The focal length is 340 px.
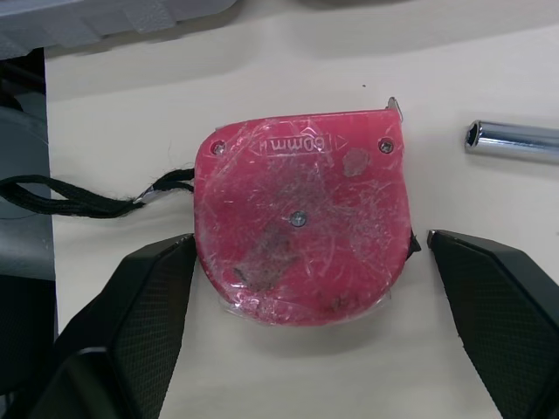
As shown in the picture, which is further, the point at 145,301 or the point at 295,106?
the point at 295,106

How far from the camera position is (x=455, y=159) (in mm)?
106

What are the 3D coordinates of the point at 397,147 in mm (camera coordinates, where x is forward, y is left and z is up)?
(88, -30, 16)

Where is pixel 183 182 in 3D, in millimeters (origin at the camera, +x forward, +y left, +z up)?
(108, 30, 8)

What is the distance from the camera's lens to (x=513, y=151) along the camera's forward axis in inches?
4.05

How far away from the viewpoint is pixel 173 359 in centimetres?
8.1

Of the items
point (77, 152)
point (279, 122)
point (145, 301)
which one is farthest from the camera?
point (77, 152)

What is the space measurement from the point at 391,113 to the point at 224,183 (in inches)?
1.87

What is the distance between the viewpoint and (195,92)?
0.365 ft

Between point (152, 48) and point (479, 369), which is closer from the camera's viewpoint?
point (479, 369)

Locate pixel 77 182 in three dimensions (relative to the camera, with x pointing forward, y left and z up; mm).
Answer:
(109, 65, 9)

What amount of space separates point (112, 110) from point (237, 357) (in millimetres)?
88

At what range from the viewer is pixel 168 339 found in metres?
0.078

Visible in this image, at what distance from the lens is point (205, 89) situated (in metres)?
0.111

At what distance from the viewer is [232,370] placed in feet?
0.320

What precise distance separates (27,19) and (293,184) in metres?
0.091

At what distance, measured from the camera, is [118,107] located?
0.367ft

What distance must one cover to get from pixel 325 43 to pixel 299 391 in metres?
0.108

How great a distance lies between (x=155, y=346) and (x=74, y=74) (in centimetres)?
9.6

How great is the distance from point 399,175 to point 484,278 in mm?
30

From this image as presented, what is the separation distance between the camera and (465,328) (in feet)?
0.270

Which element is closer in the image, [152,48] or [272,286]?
[272,286]

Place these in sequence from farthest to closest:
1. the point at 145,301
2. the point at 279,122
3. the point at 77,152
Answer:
the point at 77,152, the point at 279,122, the point at 145,301
